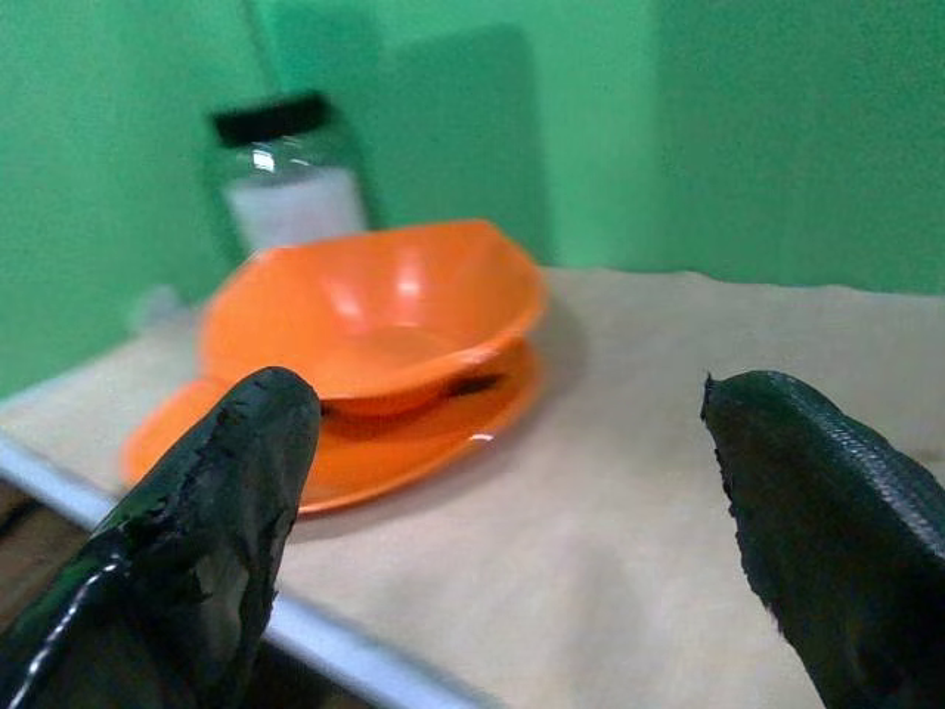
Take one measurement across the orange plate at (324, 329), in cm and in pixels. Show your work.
True size ≈ 17.9 cm
Edges: (200, 347), (544, 300)
Size in the image = √((544 − 200)² + (347 − 300)²) = 347 px
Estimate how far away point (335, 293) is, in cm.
39.3
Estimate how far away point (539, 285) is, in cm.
31.4
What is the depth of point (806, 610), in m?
0.074
